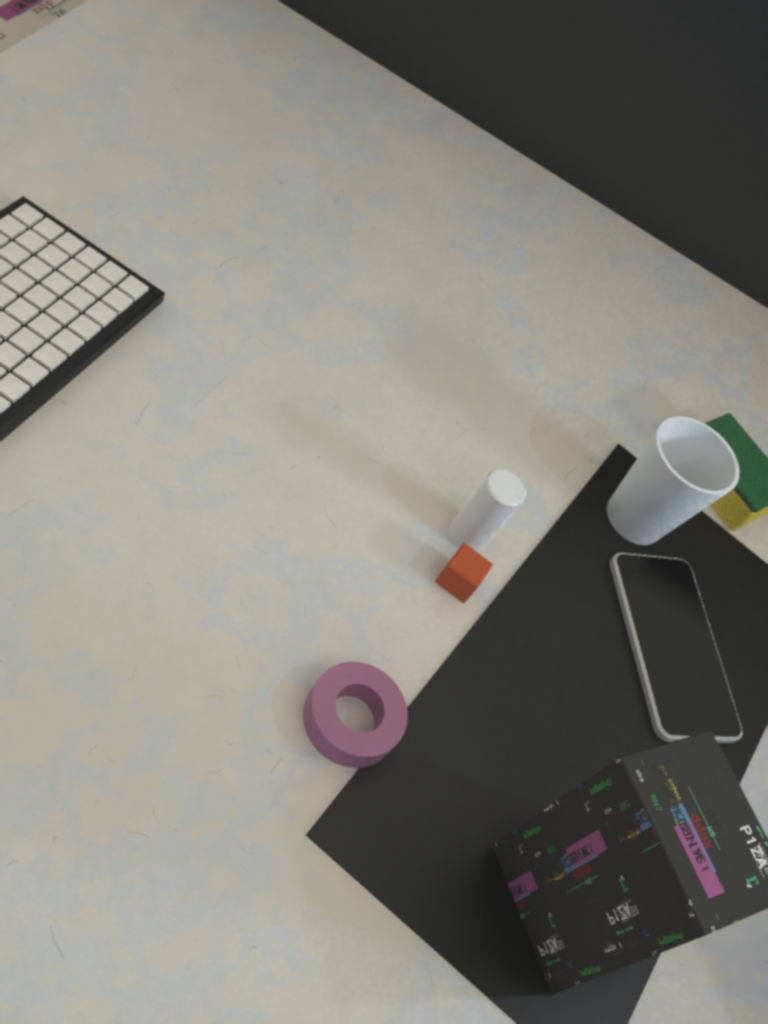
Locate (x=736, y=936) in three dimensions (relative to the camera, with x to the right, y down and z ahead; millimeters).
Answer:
(226, 272, 674)

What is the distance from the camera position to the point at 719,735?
0.746 meters

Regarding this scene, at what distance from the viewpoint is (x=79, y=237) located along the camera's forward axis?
2.568 ft

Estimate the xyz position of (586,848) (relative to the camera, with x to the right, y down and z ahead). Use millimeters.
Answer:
(108, 180, 563)

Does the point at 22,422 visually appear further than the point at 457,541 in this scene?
No

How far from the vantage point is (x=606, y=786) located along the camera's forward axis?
0.542 metres

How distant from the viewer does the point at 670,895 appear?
1.671 ft

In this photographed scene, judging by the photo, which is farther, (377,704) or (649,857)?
(377,704)

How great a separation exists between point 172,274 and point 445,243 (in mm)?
269

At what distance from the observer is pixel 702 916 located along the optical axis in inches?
19.55

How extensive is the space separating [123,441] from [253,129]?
0.383 m

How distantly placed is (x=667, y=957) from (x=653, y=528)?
30.9cm

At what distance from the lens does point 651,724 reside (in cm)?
74.0

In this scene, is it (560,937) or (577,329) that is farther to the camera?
(577,329)

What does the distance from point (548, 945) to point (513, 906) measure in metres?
0.033

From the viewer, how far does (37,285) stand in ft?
2.427

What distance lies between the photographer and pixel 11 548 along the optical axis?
0.642m
